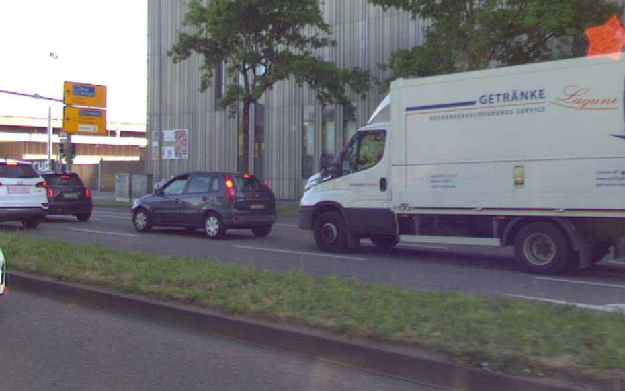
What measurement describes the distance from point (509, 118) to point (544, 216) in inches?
55.8

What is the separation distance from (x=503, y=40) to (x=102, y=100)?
23.3m

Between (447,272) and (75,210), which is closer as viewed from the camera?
(447,272)

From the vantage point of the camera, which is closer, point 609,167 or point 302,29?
point 609,167

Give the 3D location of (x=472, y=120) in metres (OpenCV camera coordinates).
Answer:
(2.36, -1.09, 10.00)

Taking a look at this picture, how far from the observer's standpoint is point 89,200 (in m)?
19.5

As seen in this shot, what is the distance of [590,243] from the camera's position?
9.35 m

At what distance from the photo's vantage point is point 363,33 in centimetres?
3162

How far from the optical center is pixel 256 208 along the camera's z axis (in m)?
14.4

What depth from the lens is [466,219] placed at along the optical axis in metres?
10.8

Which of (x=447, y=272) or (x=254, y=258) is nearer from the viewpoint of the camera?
(x=447, y=272)

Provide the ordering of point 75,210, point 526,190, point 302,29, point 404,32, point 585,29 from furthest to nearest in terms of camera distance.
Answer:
point 404,32 → point 302,29 → point 75,210 → point 585,29 → point 526,190

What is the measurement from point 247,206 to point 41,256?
209 inches

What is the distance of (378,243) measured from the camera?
43.5 feet

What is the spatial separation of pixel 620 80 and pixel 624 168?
1.10 meters

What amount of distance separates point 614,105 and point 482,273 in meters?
2.84

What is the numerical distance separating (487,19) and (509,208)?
10707 mm

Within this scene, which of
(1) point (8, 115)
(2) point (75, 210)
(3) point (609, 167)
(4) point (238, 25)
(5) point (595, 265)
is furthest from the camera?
(1) point (8, 115)

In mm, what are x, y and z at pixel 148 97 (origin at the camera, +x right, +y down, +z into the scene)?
(-10447, -6049, 42009)

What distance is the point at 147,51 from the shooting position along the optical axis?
4197 centimetres

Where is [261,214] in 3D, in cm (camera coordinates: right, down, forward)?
(-112, 39, 1451)

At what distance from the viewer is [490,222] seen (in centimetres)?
1052

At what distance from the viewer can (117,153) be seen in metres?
70.8
